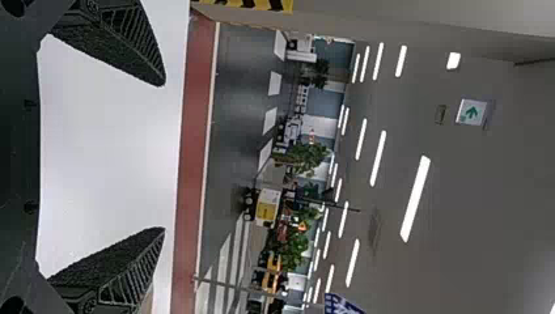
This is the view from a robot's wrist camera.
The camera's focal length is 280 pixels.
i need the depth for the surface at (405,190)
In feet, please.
14.6 feet

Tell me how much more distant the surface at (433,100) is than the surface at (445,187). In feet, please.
2.3 feet

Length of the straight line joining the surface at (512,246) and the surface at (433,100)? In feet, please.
7.8 feet

